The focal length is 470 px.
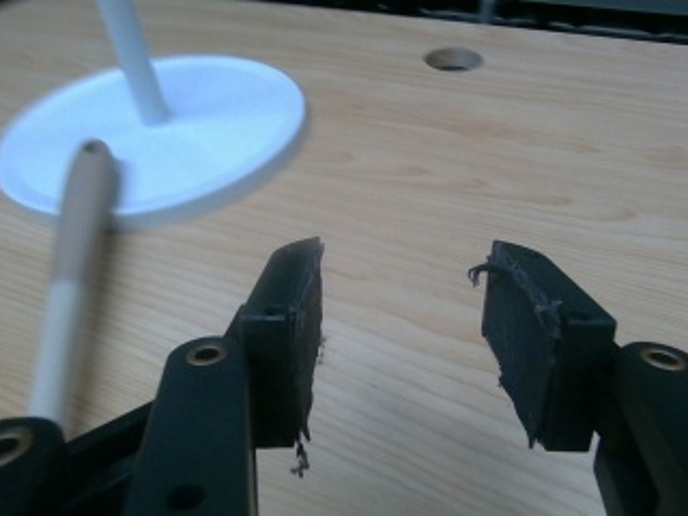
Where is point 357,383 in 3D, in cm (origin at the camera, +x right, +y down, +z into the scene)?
(0.6, 5.1, 19.1)

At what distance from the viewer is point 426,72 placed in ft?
1.253

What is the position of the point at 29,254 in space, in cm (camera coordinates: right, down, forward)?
(-17.3, -0.2, 26.0)

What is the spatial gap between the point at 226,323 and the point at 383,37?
33.7 cm

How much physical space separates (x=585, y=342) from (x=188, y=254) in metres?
0.218

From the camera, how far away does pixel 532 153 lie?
29.4 cm

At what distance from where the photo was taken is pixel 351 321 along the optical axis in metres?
0.213

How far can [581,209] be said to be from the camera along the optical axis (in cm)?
25.4

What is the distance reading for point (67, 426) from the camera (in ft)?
0.594

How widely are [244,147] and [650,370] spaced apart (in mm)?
275

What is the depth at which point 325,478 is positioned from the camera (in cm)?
16.6

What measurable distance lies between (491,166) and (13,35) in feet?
1.727

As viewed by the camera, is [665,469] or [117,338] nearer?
[665,469]

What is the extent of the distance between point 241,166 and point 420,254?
0.403ft

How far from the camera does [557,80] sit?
359mm

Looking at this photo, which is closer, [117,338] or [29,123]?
[117,338]

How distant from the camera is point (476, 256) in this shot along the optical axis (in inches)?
9.26

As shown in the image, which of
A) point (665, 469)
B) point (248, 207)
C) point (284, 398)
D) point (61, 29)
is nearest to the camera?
point (665, 469)

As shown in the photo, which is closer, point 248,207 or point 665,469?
point 665,469

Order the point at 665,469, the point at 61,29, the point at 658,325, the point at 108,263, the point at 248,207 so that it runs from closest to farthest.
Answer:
the point at 665,469, the point at 658,325, the point at 108,263, the point at 248,207, the point at 61,29

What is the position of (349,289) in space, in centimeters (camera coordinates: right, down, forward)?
(0.3, 1.5, 22.6)

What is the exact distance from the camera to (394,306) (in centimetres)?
21.7

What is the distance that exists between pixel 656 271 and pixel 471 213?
0.308 feet
